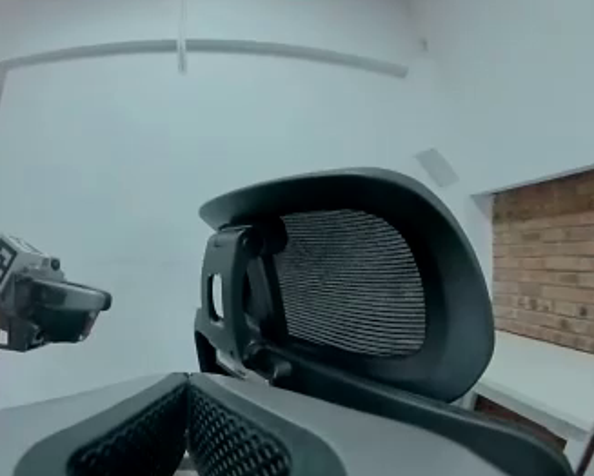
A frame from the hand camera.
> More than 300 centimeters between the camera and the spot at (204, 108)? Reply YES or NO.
NO
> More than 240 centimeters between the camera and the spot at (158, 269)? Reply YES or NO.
NO
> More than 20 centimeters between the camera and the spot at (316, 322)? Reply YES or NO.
YES
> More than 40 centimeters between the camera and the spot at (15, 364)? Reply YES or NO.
YES
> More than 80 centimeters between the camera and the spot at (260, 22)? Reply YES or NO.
YES
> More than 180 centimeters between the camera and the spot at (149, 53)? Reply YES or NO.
NO
